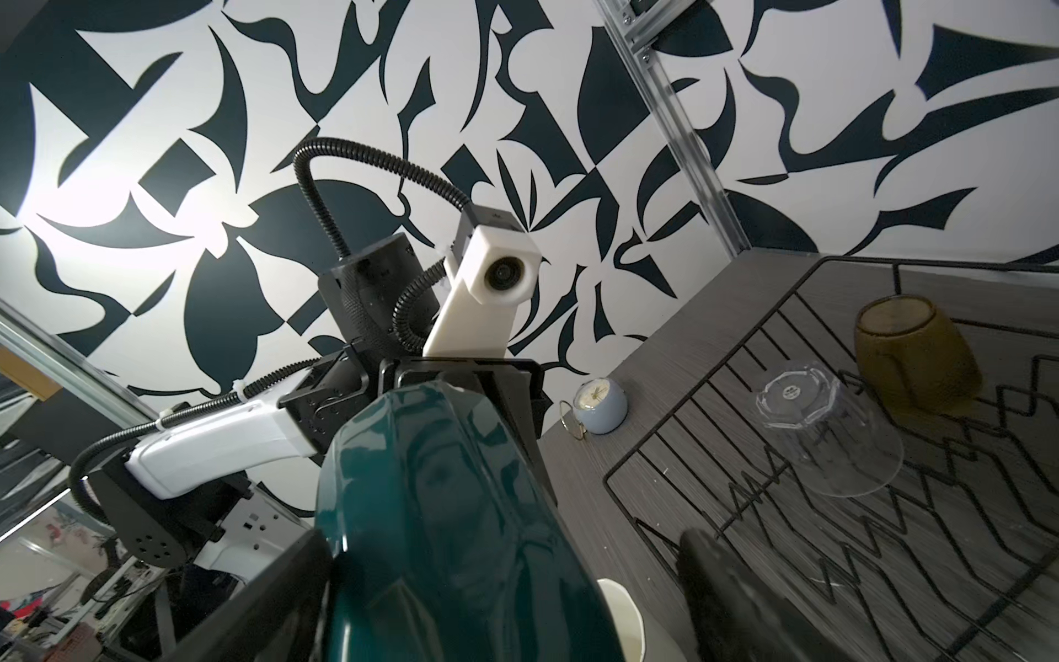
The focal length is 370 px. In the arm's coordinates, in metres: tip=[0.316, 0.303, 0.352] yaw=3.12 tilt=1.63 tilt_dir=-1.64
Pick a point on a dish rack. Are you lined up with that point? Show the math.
Dish rack: pixel (917, 571)
Where the gripper would land if lowered straight down: (501, 545)
Error right in the picture ≈ 0.137 m
Error up in the picture ≈ 0.121 m (measured parallel to the ground, though from here the point appears below the landing spot)
Picture right, in the arm's axes = (cos(yaw), sin(yaw)) = (cos(3.12), sin(3.12)) = (-1.000, 0.022)
Picture up, in the arm's axes = (-sin(yaw), cos(yaw)) = (-0.022, -1.000)
Move = error right × picture right + error up × picture up = 0.137 × (-1.000, 0.022) + 0.121 × (-0.022, -1.000) = (-0.140, -0.118) m
New position = tip + move = (0.316, 0.303) + (-0.140, -0.118) = (0.176, 0.185) m
Distance to move = √((-0.140)² + (-0.118)²) = 0.183 m
Lined up (within 0.02 m)? 0.183 ≥ 0.02, so no
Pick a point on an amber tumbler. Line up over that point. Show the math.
Amber tumbler: pixel (917, 364)
Where the gripper would land if lowered straight down: (501, 545)
Error right in the picture ≈ 0.234 m
Error up in the picture ≈ 0.197 m
Picture right, in the arm's axes = (cos(yaw), sin(yaw)) = (cos(3.12), sin(3.12)) = (-1.000, 0.022)
Picture up, in the arm's axes = (-sin(yaw), cos(yaw)) = (-0.022, -1.000)
Move = error right × picture right + error up × picture up = 0.234 × (-1.000, 0.022) + 0.197 × (-0.022, -1.000) = (-0.238, -0.192) m
New position = tip + move = (0.316, 0.303) + (-0.238, -0.192) = (0.078, 0.111) m
Distance to move = √((-0.238)² + (-0.192)²) = 0.306 m
Lined up before moving (within 0.02 m)? 0.306 ≥ 0.02, so no
